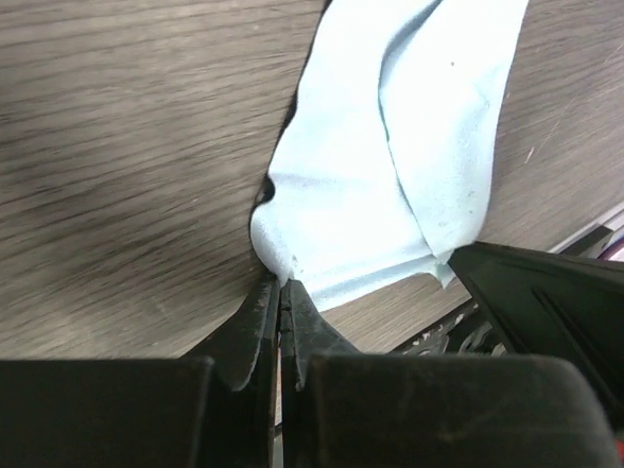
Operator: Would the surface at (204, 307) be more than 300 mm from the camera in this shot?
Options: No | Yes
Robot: No
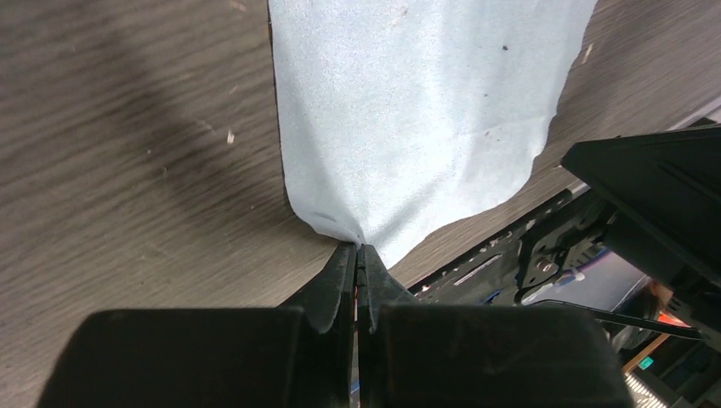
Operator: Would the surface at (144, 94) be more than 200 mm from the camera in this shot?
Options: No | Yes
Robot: No
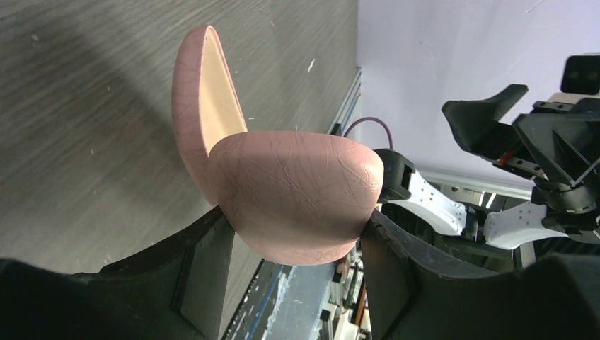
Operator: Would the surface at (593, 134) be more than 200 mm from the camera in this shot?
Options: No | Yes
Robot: Yes
